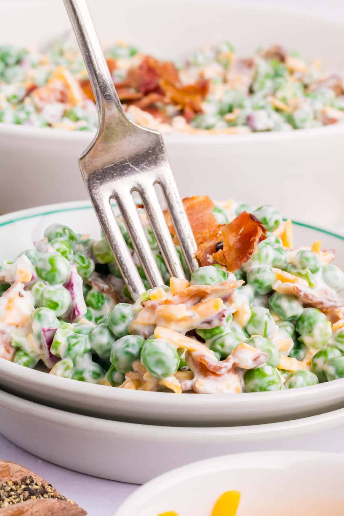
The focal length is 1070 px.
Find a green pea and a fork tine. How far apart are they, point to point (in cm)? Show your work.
Green pea: pixel (313, 328), depth ≈ 28.1 cm
Fork tine: pixel (117, 246), depth ≈ 29.7 cm
Offset in the image plane ≈ 5.6 cm
Depth offset = 29.7 - 28.1 = 1.6 cm
Straight-line distance = √(offset in the image plane² + depth offset²) = √(5.6² + 1.6²) = 5.8 cm
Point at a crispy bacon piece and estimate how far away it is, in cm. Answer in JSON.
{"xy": [240, 241], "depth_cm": 29.3}
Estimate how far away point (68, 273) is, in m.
0.291
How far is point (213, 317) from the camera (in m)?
0.260
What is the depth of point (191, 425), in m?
0.248
